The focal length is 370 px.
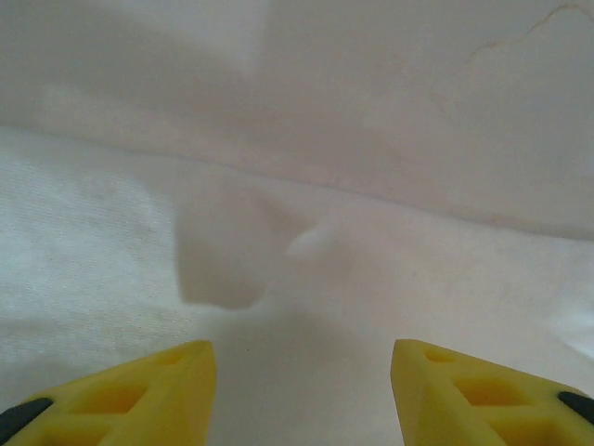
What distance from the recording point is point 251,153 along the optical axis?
0.114 meters

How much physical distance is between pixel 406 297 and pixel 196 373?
81 mm

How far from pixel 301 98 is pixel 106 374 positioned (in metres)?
0.094

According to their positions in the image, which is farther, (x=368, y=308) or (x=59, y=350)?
(x=368, y=308)

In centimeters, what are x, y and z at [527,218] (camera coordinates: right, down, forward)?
(9.7, -0.2, 15.2)

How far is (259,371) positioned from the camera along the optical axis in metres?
0.114

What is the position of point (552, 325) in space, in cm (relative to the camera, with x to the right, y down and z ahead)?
(11.0, 4.5, 15.6)

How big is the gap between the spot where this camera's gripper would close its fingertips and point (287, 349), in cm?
2.5

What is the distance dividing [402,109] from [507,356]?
0.108 meters

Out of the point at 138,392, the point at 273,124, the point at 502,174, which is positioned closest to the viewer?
the point at 138,392

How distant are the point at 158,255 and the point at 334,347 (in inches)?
2.53

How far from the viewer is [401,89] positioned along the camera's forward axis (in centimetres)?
13.2

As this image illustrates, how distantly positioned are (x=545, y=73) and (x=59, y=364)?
0.207 metres

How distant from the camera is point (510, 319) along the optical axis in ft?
0.486

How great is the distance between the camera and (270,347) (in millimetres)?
115

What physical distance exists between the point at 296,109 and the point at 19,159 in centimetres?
7.9

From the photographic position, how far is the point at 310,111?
120 mm

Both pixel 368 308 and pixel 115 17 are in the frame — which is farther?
pixel 368 308

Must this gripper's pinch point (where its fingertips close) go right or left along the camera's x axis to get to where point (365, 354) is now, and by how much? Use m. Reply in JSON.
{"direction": "right", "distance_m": 0.022}

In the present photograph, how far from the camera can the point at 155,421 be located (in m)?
0.060

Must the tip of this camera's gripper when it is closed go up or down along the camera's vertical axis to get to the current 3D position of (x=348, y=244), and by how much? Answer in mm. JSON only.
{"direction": "up", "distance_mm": 27}

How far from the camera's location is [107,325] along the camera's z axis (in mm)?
100

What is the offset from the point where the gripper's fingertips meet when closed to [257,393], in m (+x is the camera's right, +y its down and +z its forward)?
(-0.014, 0.019, 0.021)

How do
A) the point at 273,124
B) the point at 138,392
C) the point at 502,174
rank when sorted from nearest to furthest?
1. the point at 138,392
2. the point at 273,124
3. the point at 502,174

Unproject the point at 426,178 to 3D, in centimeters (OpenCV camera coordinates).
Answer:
(4.8, -1.6, 13.5)

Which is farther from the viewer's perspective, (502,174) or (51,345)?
(502,174)

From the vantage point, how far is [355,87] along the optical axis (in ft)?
0.412
